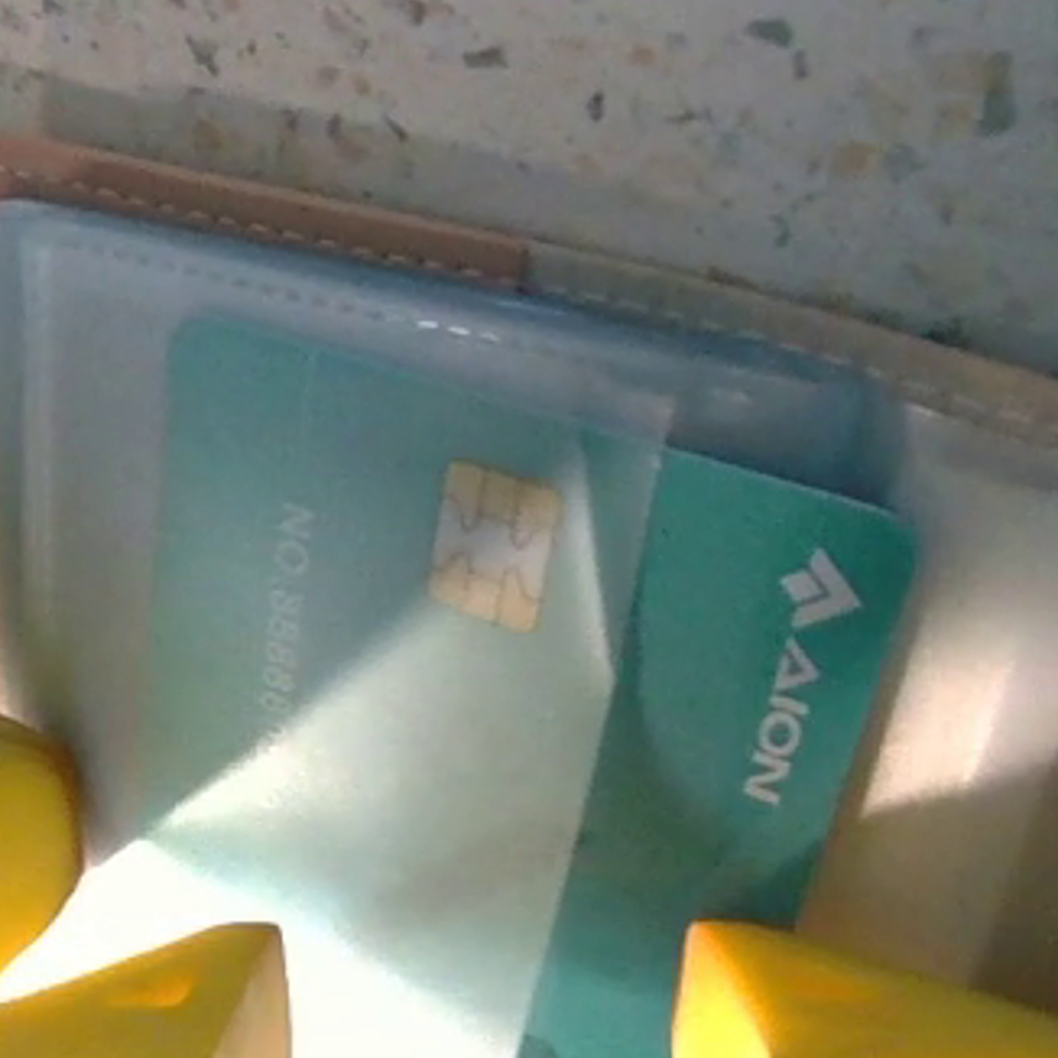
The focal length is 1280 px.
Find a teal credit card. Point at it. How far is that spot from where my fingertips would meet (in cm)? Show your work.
Where the fingertips would meet: at (487, 988), depth ~ 9.3 cm
Teal credit card: at (770, 592), depth ~ 7.9 cm
Forward = object depth - fingertip depth = 7.9 - 9.3 = -1.4 cm
Right of the fingertips ~ 1.7 cm
Down from the fingertips ~ -3.0 cm
Total distance = sqrt(forward**2 + right**2 + down**2) = sqrt((-1.4)**2 + 1.7**2 + (-3.0)**2) = 3.7 cm
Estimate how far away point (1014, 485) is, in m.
0.073
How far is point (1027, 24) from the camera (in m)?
0.074
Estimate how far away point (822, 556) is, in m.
0.077
